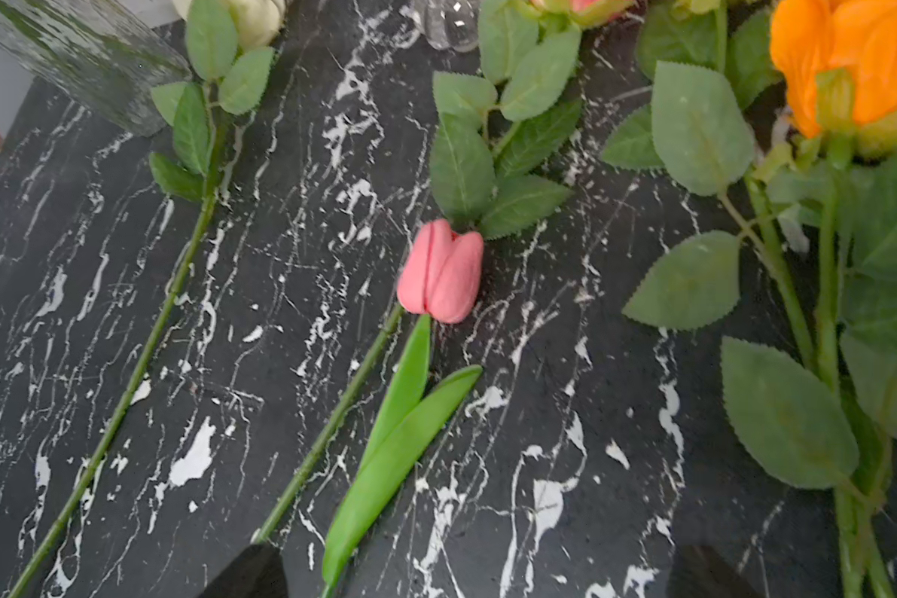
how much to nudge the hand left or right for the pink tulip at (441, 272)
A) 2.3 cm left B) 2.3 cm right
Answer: A
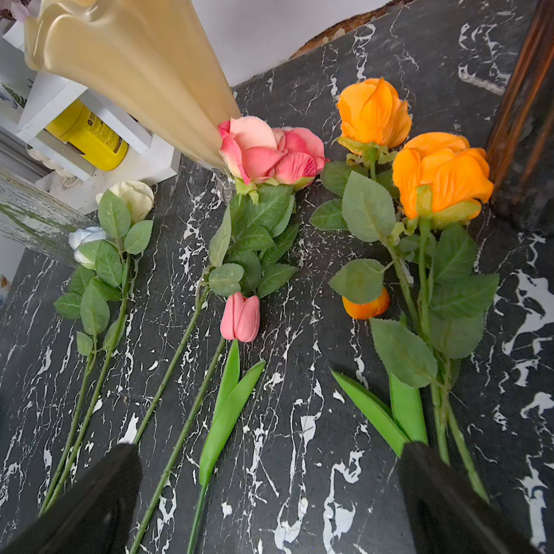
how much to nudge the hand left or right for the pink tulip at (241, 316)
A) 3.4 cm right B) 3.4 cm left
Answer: B
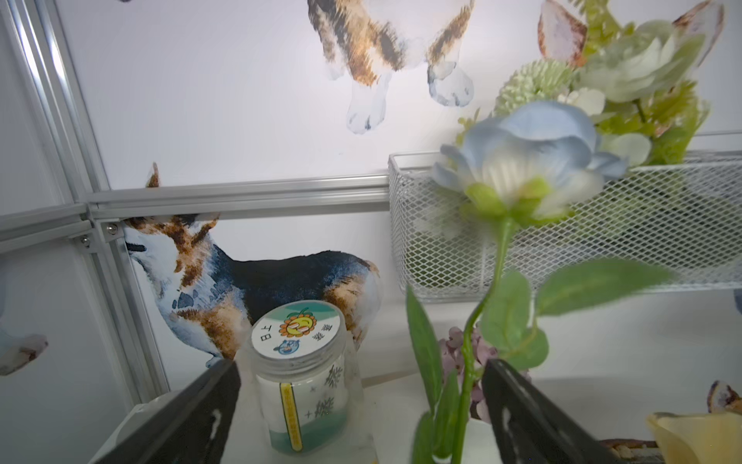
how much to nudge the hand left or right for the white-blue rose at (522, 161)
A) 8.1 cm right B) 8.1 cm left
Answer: A
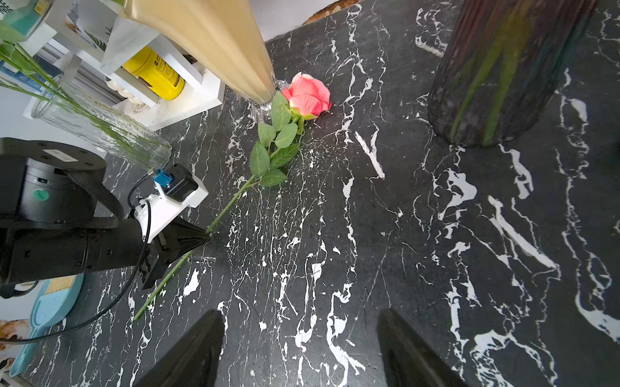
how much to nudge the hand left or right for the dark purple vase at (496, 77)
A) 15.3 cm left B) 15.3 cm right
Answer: B
